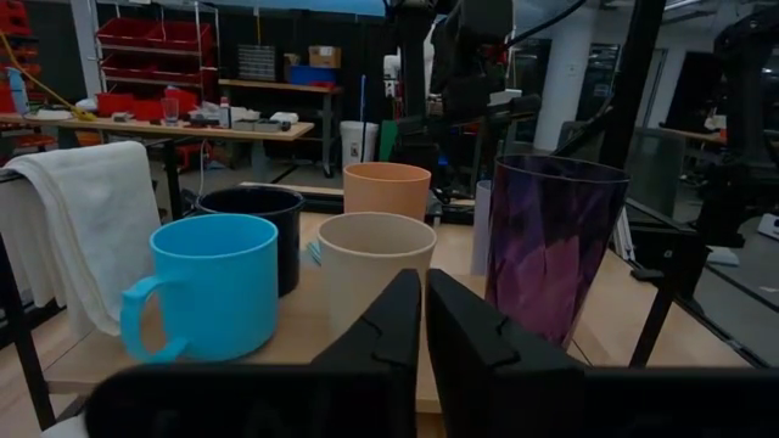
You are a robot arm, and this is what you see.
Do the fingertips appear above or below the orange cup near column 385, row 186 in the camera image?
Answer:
Below
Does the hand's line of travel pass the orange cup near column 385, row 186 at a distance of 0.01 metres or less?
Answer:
No
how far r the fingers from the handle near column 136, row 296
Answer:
0.204 metres
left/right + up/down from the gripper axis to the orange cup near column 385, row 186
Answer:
0.016 metres left; 0.027 metres down
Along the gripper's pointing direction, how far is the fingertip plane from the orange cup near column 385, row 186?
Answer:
0.218 metres
